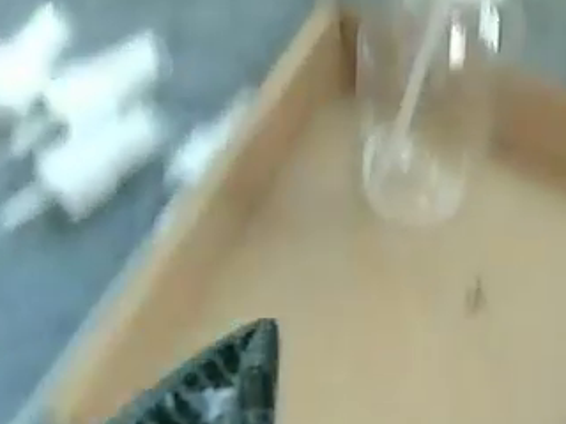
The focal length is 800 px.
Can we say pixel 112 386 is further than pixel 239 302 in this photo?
No

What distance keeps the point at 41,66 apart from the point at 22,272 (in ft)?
0.228

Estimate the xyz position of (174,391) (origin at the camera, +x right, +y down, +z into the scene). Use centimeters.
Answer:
(-1.4, 2.3, 10.7)

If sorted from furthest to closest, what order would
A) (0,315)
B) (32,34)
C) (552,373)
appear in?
1. (32,34)
2. (0,315)
3. (552,373)

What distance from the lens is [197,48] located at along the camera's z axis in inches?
11.55

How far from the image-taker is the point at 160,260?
21.4cm

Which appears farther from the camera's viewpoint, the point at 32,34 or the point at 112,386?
the point at 32,34

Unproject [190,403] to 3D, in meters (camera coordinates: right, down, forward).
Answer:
(-0.012, 0.025, 0.107)

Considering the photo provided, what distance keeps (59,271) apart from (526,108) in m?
0.156

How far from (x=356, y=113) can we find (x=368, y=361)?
0.284 ft

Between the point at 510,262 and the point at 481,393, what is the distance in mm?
43

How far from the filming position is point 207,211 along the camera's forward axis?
22.6 cm

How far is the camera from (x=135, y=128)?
26.2 centimetres

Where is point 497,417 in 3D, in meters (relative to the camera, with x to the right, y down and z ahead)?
(0.063, 0.061, 0.231)

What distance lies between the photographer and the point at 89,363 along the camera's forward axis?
20.4 centimetres

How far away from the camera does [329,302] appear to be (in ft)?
0.815

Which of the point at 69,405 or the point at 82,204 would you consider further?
the point at 82,204

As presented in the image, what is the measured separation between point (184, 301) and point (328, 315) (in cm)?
4.4

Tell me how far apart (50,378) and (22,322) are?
0.81 inches

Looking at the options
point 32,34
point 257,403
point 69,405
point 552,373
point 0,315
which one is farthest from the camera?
point 32,34

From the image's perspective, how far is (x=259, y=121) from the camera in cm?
23.1

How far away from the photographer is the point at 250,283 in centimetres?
25.3

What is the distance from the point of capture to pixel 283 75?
9.36 inches
